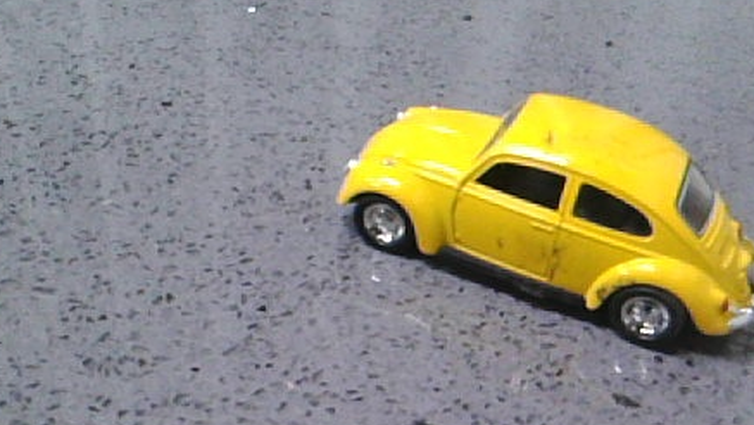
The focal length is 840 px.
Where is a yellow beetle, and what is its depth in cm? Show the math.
Pixel: (565, 194)
Endpoints: (539, 283), (602, 107)
Size in pixels = sqrt((602 - 539)**2 + (283 - 107)**2) = 187 px
Actual size ~ 4.7 cm
Depth = focal length * actual size / size in pixels = 840 * 4.7 / 187 = 21.1 cm
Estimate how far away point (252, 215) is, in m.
0.224
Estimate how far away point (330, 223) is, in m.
0.227
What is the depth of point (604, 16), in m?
0.377
